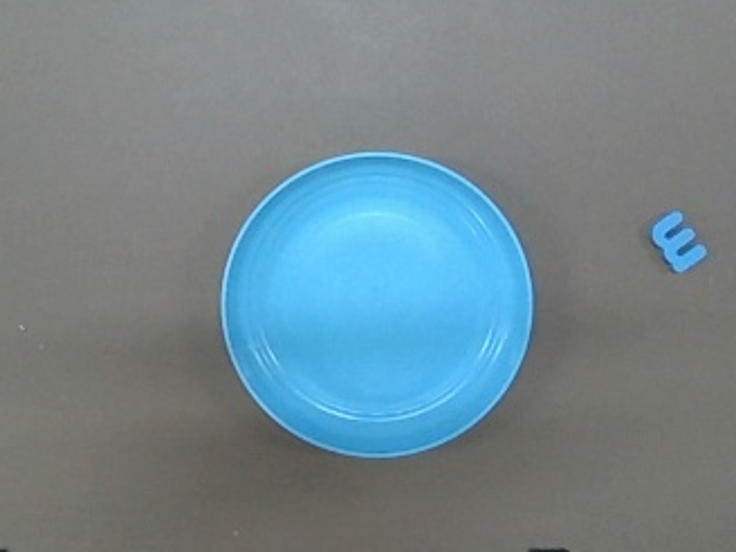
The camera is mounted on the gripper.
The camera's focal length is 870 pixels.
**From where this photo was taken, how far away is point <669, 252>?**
Estimated at 576 mm.

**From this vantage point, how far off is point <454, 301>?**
I'd estimate 573 mm.

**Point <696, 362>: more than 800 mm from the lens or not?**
nope

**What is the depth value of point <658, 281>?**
The camera is 582 mm from point <658, 281>.

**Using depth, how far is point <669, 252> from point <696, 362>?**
About 77 mm.

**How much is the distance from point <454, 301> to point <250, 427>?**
Looks like 162 mm.

